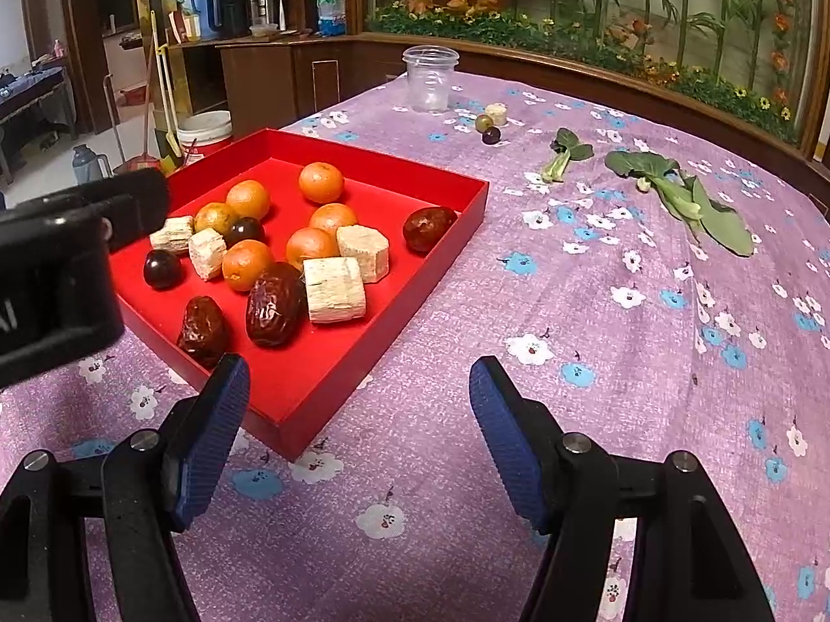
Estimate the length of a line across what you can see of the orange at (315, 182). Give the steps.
True size ≈ 3.6 cm
Endpoints: (298, 182), (343, 182)
Size in pixels = 343 - 298 = 45 px
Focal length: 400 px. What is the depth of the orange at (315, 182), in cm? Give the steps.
Depth = focal length · true size / size in pixels = 400 · 3.6 / 45 = 32.0 cm
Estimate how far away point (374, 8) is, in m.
1.362
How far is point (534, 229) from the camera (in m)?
0.300
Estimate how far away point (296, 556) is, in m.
0.123
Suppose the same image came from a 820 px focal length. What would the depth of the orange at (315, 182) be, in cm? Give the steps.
Depth = focal length · true size / size in pixels = 820 · 3.6 / 45 = 65.6 cm
